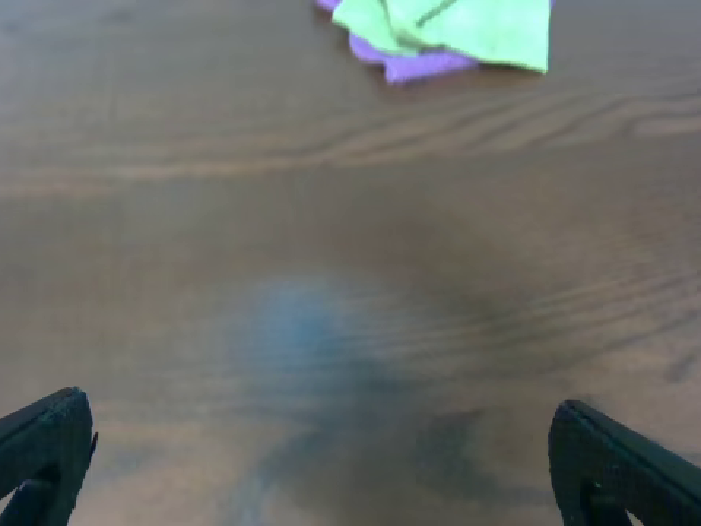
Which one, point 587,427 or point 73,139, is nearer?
point 587,427

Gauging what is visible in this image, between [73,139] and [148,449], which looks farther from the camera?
[73,139]

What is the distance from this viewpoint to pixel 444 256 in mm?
290

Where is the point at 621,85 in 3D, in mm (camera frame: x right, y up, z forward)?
(217, 143, 393)

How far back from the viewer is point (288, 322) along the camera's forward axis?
26.1cm

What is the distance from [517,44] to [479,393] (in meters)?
0.297

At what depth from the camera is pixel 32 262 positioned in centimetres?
27.9

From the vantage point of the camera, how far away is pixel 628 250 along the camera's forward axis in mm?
295

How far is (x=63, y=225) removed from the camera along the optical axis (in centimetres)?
29.6

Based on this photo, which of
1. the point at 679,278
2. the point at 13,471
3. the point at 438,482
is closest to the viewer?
the point at 13,471

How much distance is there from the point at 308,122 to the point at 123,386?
228 mm

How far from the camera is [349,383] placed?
0.242 meters

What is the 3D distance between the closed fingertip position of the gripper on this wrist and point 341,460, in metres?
0.138

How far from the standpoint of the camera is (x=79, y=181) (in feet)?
1.047

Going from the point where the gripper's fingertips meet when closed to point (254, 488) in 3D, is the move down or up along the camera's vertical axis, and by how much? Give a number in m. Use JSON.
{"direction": "down", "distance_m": 0.068}

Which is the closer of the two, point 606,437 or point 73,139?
point 606,437

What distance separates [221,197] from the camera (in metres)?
0.313

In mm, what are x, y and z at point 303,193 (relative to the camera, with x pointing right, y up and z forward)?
(-32, 47, 317)

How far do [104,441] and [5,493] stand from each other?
17.5 centimetres

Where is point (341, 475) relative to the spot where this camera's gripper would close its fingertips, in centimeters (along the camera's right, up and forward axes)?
(0.2, -6.3, 12.2)

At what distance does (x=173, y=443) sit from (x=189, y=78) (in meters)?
0.302

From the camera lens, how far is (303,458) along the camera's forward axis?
0.723 ft

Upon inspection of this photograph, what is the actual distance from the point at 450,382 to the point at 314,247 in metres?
0.111

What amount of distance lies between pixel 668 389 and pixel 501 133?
0.652 feet

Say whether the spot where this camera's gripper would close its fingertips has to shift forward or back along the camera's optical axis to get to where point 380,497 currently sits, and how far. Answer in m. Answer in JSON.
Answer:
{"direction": "forward", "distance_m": 0.117}

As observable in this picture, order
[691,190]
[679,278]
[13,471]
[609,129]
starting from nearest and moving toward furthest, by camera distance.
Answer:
[13,471] < [679,278] < [691,190] < [609,129]

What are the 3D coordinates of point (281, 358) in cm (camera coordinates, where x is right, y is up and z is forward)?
(-3.7, -5.0, 24.8)
